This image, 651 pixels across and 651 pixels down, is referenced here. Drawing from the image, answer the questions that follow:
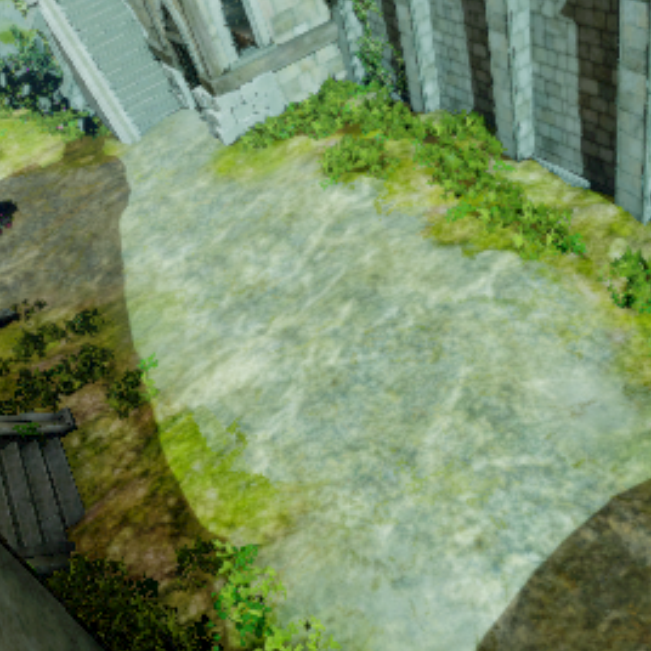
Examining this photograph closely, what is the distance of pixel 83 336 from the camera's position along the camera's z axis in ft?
58.1

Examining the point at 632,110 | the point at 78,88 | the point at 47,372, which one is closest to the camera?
the point at 632,110

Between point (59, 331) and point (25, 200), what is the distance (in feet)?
28.1

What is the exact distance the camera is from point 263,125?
22.6 meters

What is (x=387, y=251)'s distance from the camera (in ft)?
52.9

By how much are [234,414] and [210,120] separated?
39.5ft

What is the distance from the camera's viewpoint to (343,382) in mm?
13482

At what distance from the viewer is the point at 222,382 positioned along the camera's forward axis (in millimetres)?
14602

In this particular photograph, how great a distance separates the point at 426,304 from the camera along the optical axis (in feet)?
47.4

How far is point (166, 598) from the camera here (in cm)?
1107

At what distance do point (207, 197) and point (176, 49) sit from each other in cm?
580

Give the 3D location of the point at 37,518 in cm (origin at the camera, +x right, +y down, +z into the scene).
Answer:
(-487, 330, 1301)

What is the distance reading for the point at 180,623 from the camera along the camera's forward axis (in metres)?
10.7

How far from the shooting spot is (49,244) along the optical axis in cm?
2176

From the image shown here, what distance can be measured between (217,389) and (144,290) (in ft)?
16.4

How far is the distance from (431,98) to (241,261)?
662 cm

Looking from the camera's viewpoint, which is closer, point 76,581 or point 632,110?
point 76,581

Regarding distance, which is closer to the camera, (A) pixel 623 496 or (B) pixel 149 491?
(A) pixel 623 496

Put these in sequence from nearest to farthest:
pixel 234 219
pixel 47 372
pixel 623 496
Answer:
pixel 623 496 < pixel 47 372 < pixel 234 219

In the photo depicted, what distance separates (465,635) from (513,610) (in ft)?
2.27

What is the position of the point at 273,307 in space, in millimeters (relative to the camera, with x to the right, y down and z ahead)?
(-1087, -329, 16302)

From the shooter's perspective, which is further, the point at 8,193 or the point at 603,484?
the point at 8,193

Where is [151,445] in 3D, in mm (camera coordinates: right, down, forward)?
(-3118, 2200, 13885)
